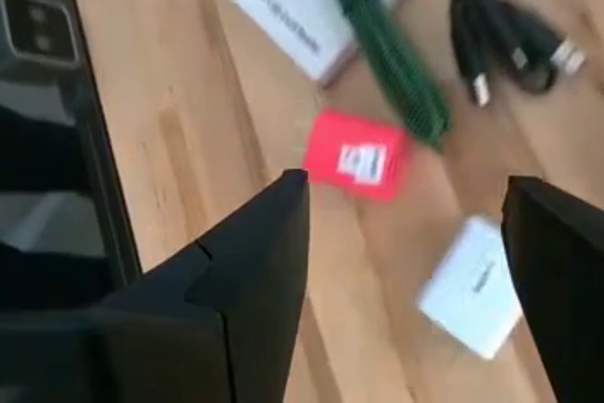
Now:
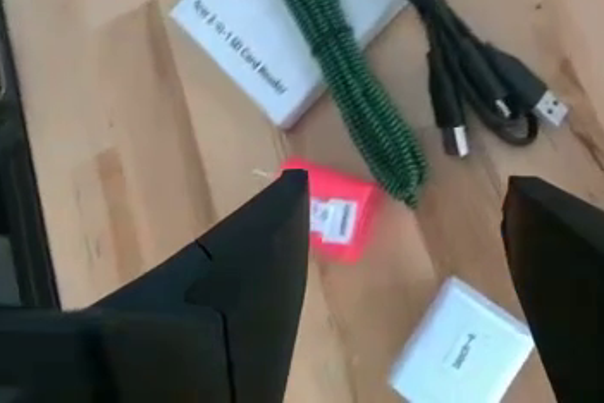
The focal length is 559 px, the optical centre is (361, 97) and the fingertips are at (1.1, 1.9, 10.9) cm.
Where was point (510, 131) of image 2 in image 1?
[529, 81]
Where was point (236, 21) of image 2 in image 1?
out of view
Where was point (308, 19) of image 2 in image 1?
out of view
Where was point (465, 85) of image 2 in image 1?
[485, 39]
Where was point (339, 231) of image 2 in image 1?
[370, 173]
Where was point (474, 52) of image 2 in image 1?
[493, 9]
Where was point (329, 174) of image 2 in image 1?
[361, 123]
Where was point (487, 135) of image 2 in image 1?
[508, 84]
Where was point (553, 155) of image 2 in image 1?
[571, 102]
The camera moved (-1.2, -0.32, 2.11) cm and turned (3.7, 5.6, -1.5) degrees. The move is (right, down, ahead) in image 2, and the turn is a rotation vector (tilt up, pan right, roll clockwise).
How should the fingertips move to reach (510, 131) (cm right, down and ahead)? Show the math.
Match in image 1: (529, 81)
Lens distortion: small
With the camera's turn undone = (529, 81) rotated by (-3.7, -5.6, 1.5) degrees = (471, 121)
Parallax in x = 471 - 510 = -39 px
Pixels from centre = 471 - 361 = 110 px
Depth = (focal length * move right - pixels from centre * move ahead) / parallax = (559 * (-1.2) - 110 * 2.11) / (-39) = (-670.8 - 232.1) / (-39) = -902.9 / (-39) = 23.2 cm
Right of the camera = (x - centre x) * depth / focal length = (510 - 361) * 23.2 / 559 = 6.2 cm
Down from the camera = (y - centre y) * depth / focal length = (131 - 97) * 23.2 / 559 = 1.4 cm
From the fingertips = (right, down, depth) - fingertips = (6.2, 1.4, 23.2) - (1.1, 1.9, 10.9) = (5.1, -0.5, 12.3) cm
Between the fingers? no
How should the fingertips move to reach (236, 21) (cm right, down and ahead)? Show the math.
Match in image 1: out of view, so can't triangulate
Estimated depth ≈ 26.4 cm
Right of the camera = (x - centre x) * depth / focal length = (236 - 361) * 26.4 / 559 = -5.9 cm
Down from the camera = (y - centre y) * depth / focal length = (21 - 97) * 26.4 / 559 = -3.6 cm
From the fingertips = (right, down, depth) - fingertips = (-5.9, -3.6, 26.4) - (1.1, 1.9, 10.9) = (-7.0, -5.5, 15.5) cm
Between the fingers? no
